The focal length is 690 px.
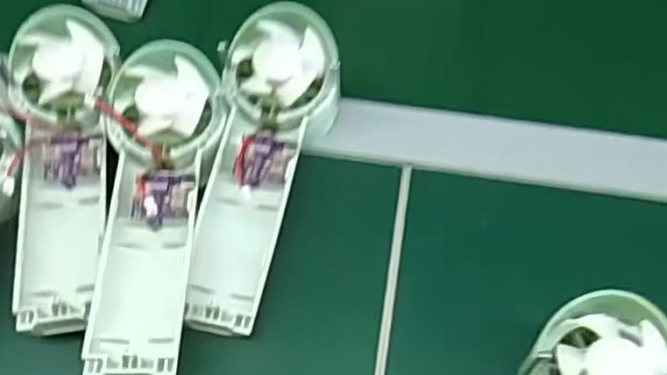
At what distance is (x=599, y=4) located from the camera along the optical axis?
7.042 feet

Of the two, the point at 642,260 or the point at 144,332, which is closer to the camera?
the point at 144,332

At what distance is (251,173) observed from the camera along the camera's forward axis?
1.183 ft

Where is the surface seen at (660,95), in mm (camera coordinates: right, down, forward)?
(1049, -294, 2218)

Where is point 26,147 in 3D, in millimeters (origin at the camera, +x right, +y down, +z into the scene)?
(-162, -21, 364)

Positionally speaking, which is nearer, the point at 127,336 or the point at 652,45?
the point at 127,336

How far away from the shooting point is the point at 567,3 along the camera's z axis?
2.254 metres

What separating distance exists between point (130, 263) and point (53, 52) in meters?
0.130

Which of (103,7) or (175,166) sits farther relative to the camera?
(103,7)

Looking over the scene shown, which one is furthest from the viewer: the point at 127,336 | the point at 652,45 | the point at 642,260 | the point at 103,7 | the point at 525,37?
the point at 525,37

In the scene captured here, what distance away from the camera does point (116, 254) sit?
332 millimetres

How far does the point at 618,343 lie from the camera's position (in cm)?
28.4

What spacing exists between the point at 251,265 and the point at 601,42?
216.6 cm

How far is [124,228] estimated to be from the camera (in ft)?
1.110

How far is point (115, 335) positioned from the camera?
12.26 inches

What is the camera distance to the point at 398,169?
394 mm

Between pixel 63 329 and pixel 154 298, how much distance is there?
0.045 m

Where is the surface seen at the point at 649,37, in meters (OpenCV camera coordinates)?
(0.940, -0.446, 2.057)

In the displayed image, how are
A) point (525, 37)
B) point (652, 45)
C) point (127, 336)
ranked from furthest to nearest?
point (525, 37)
point (652, 45)
point (127, 336)

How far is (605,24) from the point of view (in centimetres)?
218.7

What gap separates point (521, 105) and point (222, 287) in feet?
8.021

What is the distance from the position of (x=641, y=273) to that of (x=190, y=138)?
442 millimetres

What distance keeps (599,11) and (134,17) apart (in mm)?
2017
